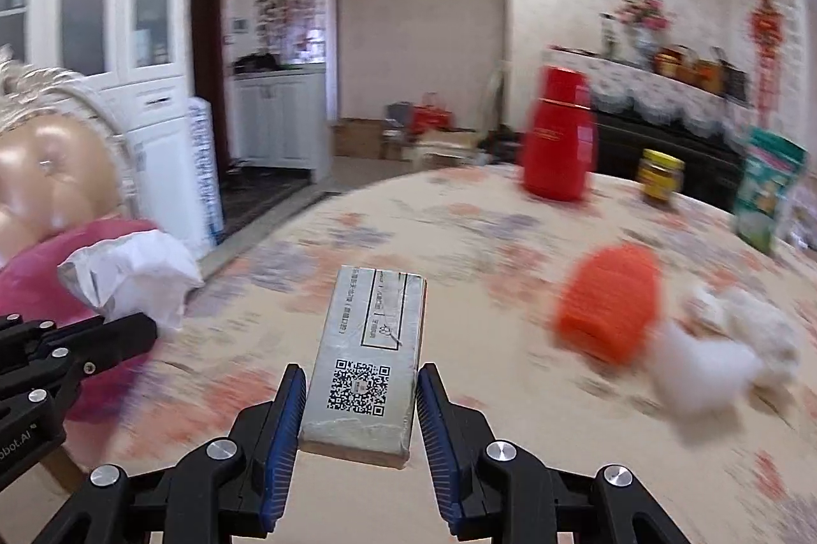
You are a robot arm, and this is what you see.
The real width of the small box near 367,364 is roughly 3.1 cm.
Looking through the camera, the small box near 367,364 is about 11.6 cm away.
